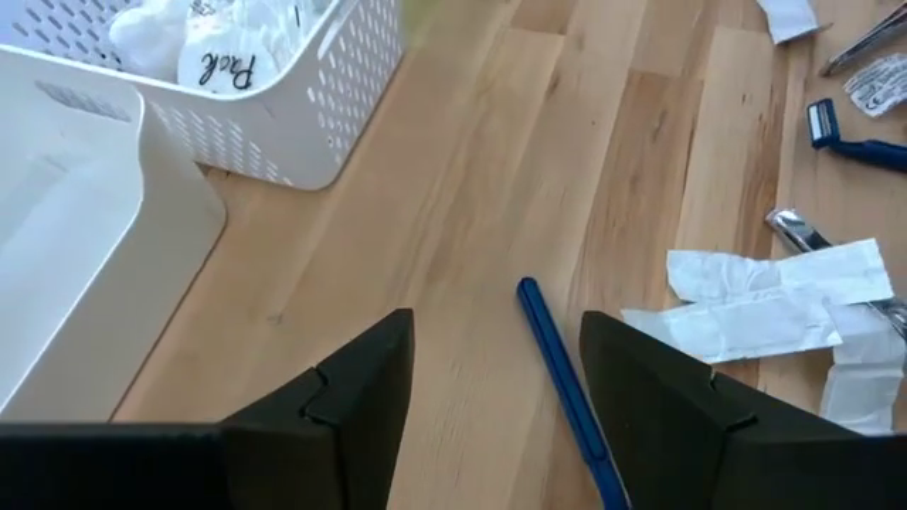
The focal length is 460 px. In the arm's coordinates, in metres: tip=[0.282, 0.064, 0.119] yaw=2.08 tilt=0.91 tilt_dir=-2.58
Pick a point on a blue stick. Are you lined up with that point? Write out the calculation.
Blue stick: at (569, 390)
Spot straight below the gripper: (498, 430)
Error right in the image ≈ 0.031 m
Error up in the image ≈ 0.015 m
Image right, in the arm's axes = (cos(yaw), sin(yaw)) = (cos(2.08), sin(2.08)) = (-0.487, 0.873)
Image up, in the arm's axes = (-sin(yaw), cos(yaw)) = (-0.873, -0.487)
Move = error right * image right + error up * image up = 0.031 * (-0.487, 0.873) + 0.015 * (-0.873, -0.487) = (-0.028, 0.020) m
Goal = tip + move = (0.282, 0.064) + (-0.028, 0.020) = (0.254, 0.084) m
Distance to move = sqrt((-0.028)^2 + 0.020^2) = 0.034 m
Lined up (within 0.02 m)? 0.034 >= 0.02, so no
